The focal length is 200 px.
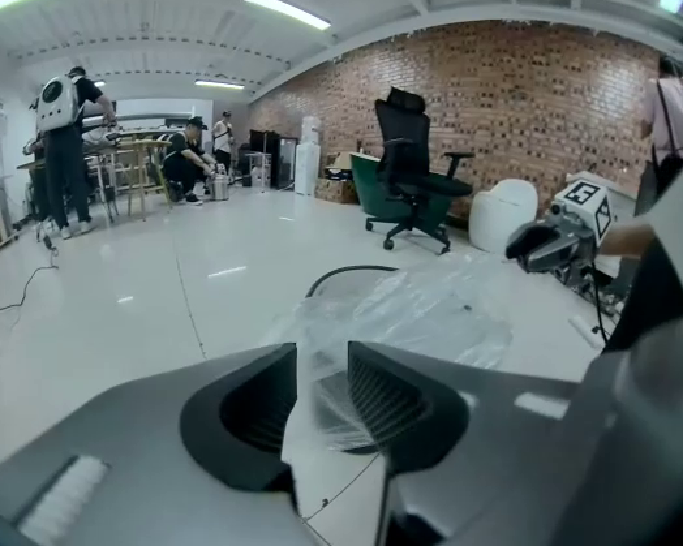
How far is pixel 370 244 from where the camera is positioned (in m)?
1.233

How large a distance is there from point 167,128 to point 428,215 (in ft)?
18.329

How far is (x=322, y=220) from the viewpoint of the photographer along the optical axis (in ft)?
5.443

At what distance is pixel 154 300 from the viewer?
0.522 m

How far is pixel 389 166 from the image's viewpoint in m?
1.074

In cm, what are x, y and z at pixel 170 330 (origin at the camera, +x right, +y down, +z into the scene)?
(-48.4, 17.8, 44.4)

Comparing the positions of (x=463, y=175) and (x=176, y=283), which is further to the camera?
(x=463, y=175)

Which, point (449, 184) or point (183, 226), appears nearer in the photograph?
point (449, 184)

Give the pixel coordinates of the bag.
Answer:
[426,310]

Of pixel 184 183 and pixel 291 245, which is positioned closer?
pixel 291 245

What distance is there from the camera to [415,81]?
1683 mm

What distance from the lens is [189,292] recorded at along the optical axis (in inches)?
23.56

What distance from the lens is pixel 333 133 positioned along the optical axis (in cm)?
271.2

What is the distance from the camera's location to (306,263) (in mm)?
912

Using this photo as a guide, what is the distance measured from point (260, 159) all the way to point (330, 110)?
190.7 cm

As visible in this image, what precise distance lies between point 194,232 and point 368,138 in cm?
246.7

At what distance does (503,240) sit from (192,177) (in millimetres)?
3221

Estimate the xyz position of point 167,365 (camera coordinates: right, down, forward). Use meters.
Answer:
(-0.410, 0.236, 0.356)
